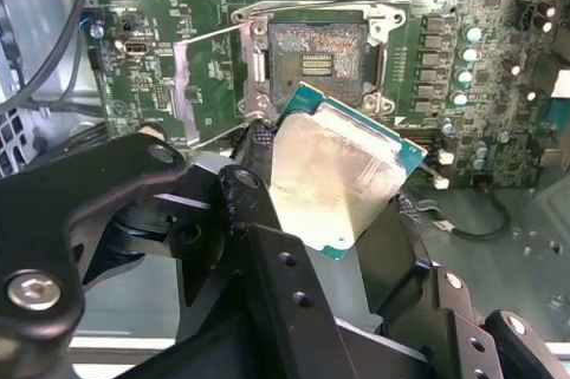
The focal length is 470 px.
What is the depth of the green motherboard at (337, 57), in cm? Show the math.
True span ≈ 28.4 cm
Edges: (89, 57), (556, 57)
Apparent span = 556 - 89 = 467 px
Distance = focal length × true span / apparent span = 470 × 28.4 / 467 = 28.6 cm
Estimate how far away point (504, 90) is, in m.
0.30
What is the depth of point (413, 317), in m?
0.11
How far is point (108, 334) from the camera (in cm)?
22.4
